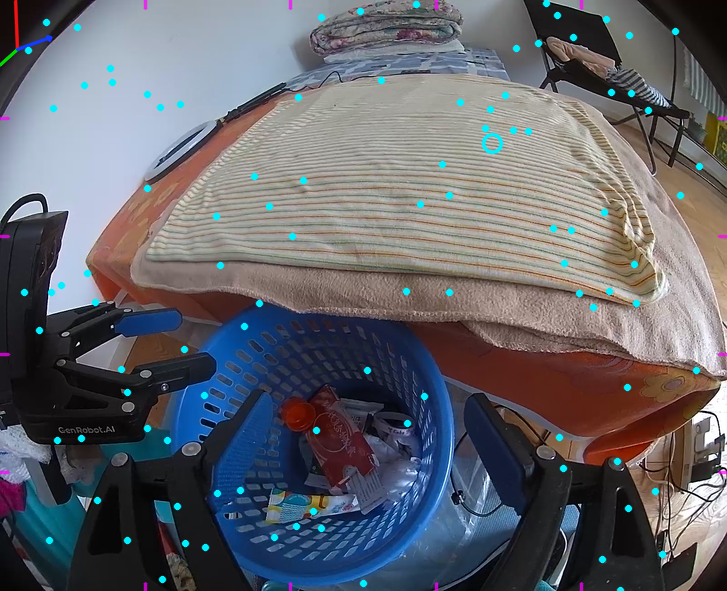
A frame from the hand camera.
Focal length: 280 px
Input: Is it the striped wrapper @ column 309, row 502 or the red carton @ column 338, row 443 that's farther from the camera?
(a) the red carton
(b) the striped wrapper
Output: (a) the red carton
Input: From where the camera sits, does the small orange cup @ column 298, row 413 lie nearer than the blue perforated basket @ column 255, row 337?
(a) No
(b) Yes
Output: (a) No
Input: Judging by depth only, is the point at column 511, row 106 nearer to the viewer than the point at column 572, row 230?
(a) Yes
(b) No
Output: (b) No
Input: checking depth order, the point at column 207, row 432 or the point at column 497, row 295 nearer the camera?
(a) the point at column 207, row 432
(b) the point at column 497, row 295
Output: (b) the point at column 497, row 295
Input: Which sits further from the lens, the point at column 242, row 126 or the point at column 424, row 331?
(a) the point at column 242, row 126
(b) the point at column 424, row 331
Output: (a) the point at column 242, row 126
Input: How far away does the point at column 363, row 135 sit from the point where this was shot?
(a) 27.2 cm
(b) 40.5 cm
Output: (a) 27.2 cm
